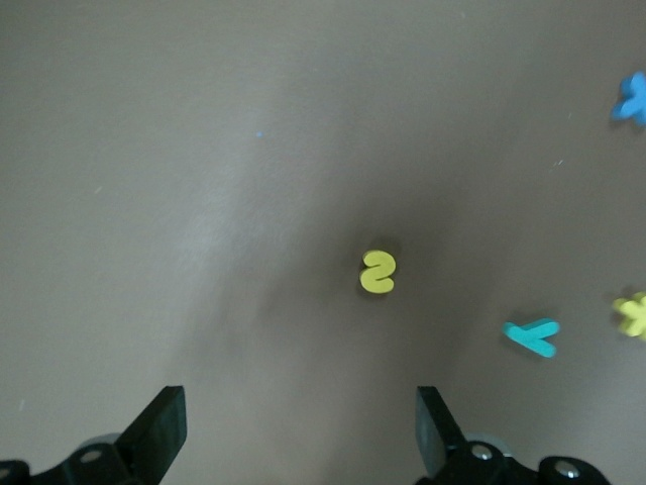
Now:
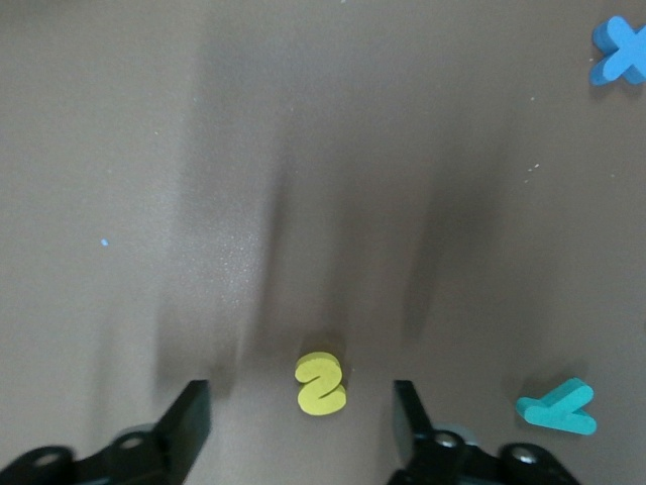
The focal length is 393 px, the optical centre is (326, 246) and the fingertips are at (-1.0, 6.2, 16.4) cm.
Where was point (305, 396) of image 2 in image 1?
[366, 276]
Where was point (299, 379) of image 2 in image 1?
[366, 263]
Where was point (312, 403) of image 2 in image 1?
[370, 282]
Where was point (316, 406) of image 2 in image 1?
[372, 285]
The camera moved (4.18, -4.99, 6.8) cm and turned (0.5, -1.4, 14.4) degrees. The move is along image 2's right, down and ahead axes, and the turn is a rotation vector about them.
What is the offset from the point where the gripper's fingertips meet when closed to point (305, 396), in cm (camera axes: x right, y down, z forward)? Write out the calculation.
In image 1: (366, 276)
Lens distortion: small
With the camera's turn undone = (366, 276) rotated by (-0.5, 1.4, -14.4) degrees = (382, 267)
Disparity in y = 267 − 396 = -129 px
Pixels from centre = 267 − 246 = 21 px
Depth = (focal length × move down − pixels from centre × move ahead) ÷ disparity = (393 × (-4.99) − 21 × 6.8) ÷ (-129) = (-1961.07 − 142.8) ÷ (-129) = -2103.87 ÷ (-129) = 16.3 cm
Right of the camera = (x − centre x) × depth ÷ focal length = (305 − 326) × 16.3 ÷ 393 = -0.9 cm
Down from the camera = (y − centre y) × depth ÷ focal length = (396 − 246) × 16.3 ÷ 393 = 6.2 cm
From the fingertips = (right, down, depth) − fingertips = (-0.9, 6.2, 16.3) − (-1.0, 6.2, 16.4) = (0.1, 0.0, -0.1) cm
If I closed now, would that point be between the fingertips? yes
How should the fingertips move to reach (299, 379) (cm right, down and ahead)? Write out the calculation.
In image 1: (366, 263)
Lens distortion: small
With the camera's turn undone = (366, 263) rotated by (-0.5, 1.4, -14.4) degrees = (379, 255)
Disparity in y = 255 − 379 = -124 px
Pixels from centre = 255 − 246 = 9 px
Depth = (focal length × move down − pixels from centre × move ahead) ÷ disparity = (393 × (-4.99) − 9 × 6.8) ÷ (-124) = (-1961.07 − 61.2) ÷ (-124) = -2022.27 ÷ (-124) = 16.3 cm
Right of the camera = (x − centre x) × depth ÷ focal length = (299 − 326) × 16.3 ÷ 393 = -1.1 cm
Down from the camera = (y − centre y) × depth ÷ focal length = (379 − 246) × 16.3 ÷ 393 = 5.5 cm
From the fingertips = (right, down, depth) − fingertips = (-1.1, 5.5, 16.3) − (-1.0, 6.2, 16.4) = (-0.1, -0.7, -0.1) cm
If I closed now, would that point be between the fingertips? yes
